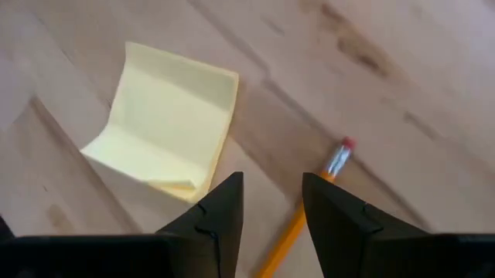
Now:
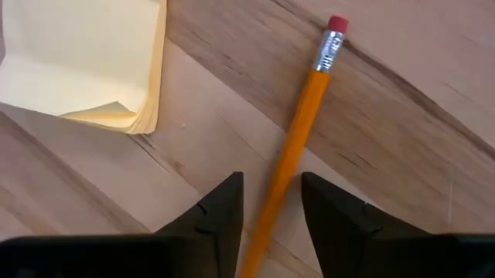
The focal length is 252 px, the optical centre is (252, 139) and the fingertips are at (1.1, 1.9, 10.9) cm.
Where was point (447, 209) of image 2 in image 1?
out of view
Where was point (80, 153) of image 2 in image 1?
[148, 211]
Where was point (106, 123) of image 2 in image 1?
[174, 193]
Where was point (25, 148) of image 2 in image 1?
[97, 193]
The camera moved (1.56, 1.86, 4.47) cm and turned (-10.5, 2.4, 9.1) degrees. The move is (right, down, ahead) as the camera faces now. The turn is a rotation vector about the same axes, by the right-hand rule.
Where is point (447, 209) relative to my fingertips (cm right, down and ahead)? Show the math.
In image 1: out of view, so can't triangulate
Estimated depth ~ 9.5 cm
Right of the camera = (x - centre x) * depth / focal length = (447 - 252) * 9.5 / 252 = 7.4 cm
Down from the camera = (y - centre y) * depth / focal length = (209 - 139) * 9.5 / 252 = 2.6 cm
From the fingertips = (right, down, depth) - fingertips = (7.4, 2.6, 9.5) - (1.1, 1.9, 10.9) = (6.3, 0.7, -1.4) cm
Between the fingers? no
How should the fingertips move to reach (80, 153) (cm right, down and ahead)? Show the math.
In image 1: (148, 211)
Lens distortion: small
Corrected for the turn = (148, 211) rotated by (10.5, -2.4, -9.1) degrees = (149, 180)
Parallax in x = 149 - 80 = 69 px
Pixels from centre = 149 - 252 = -103 px
Depth = (focal length * move right - pixels from centre * move ahead) / parallax = (252 * 1.56 - (-103) * 4.47) / 69 = (393.12 - (-460.41)) / 69 = 853.53 / 69 = 12.4 cm
Right of the camera = (x - centre x) * depth / focal length = (80 - 252) * 12.4 / 252 = -8.5 cm
Down from the camera = (y - centre y) * depth / focal length = (153 - 139) * 12.4 / 252 = 0.7 cm
From the fingertips = (right, down, depth) - fingertips = (-8.5, 0.7, 12.4) - (1.1, 1.9, 10.9) = (-9.6, -1.2, 1.5) cm
Between the fingers? no
